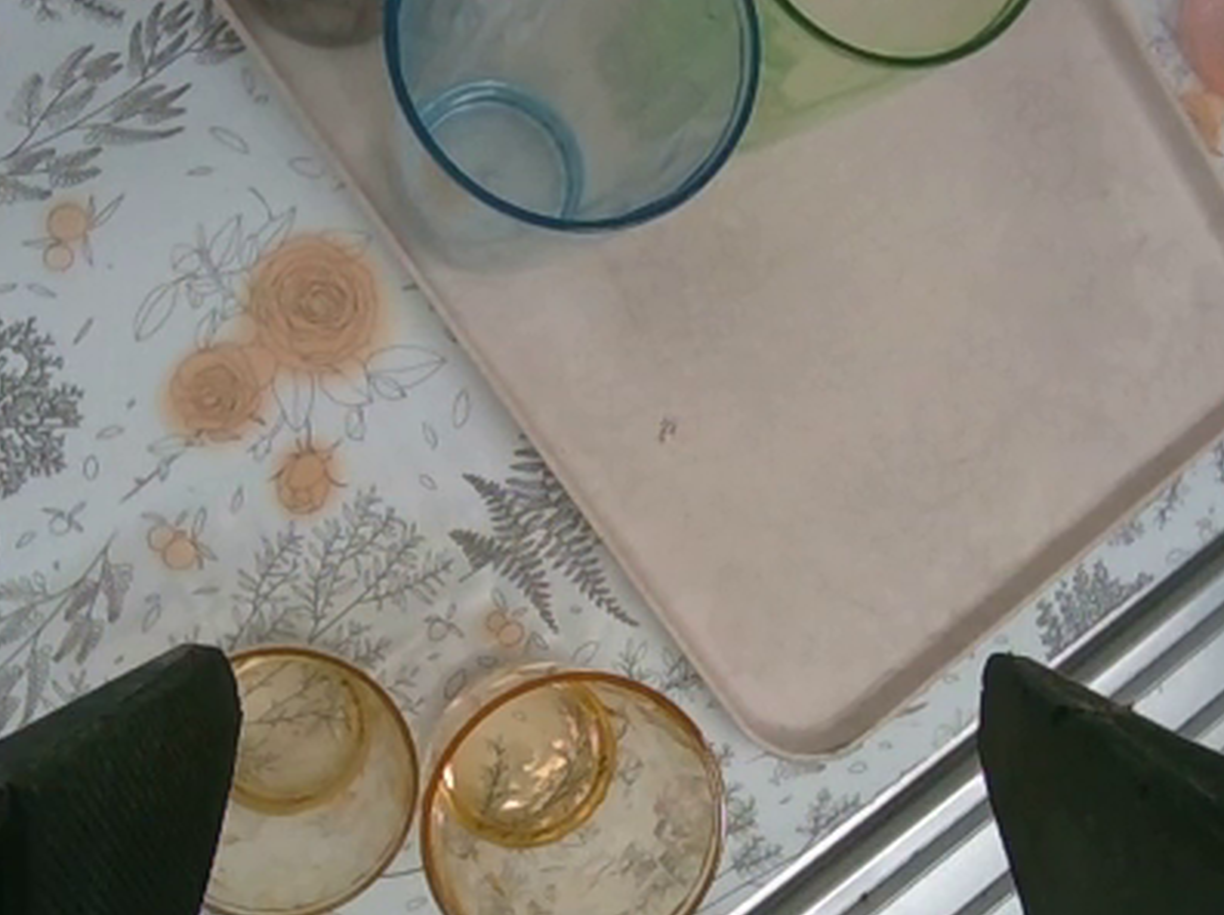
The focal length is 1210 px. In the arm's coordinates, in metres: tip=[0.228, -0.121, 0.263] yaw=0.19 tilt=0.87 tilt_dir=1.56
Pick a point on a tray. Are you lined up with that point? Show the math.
Tray: pixel (846, 398)
Spot straight below the gripper: (439, 567)
Error right in the picture ≈ 0.143 m
Error up in the picture ≈ 0.057 m
Picture right, in the arm's axes = (cos(yaw), sin(yaw)) = (cos(0.19), sin(0.19)) = (0.982, 0.189)
Picture up, in the arm's axes = (-sin(yaw), cos(yaw)) = (-0.189, 0.982)
Move = error right × picture right + error up × picture up = 0.143 × (0.982, 0.189) + 0.057 × (-0.189, 0.982) = (0.130, 0.083) m
Target = tip + move = (0.228, -0.121) + (0.130, 0.083) = (0.358, -0.038) m
Length of the move = √(0.130² + 0.083²) = 0.154 m
Lined up (within 0.02 m)? 0.154 ≥ 0.02, so no
